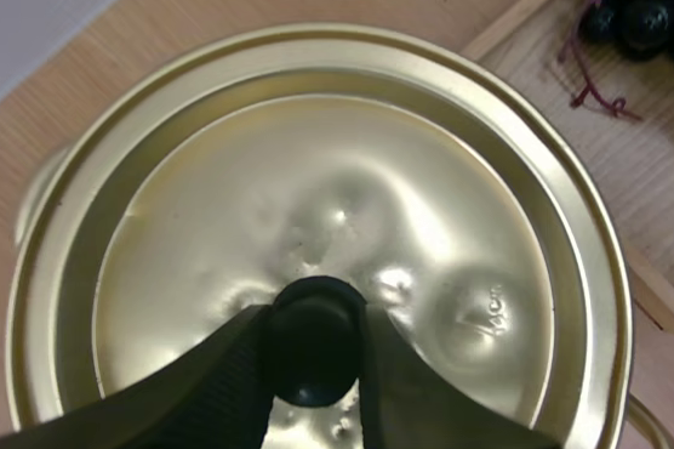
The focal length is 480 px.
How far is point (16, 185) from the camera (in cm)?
24.4
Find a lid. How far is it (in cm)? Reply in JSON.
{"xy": [370, 195], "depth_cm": 14.6}
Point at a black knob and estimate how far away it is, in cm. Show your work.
Pixel: (313, 311)
Edge pixels: (311, 278), (311, 407)
Size in the image = 407 - 278 = 129 px
Physical size ≈ 3.3 cm
Distance from the camera = focal length × physical size / size in the image = 480 × 3.3 / 129 = 12.3 cm
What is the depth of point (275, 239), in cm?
14.6
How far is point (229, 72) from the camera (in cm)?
13.9
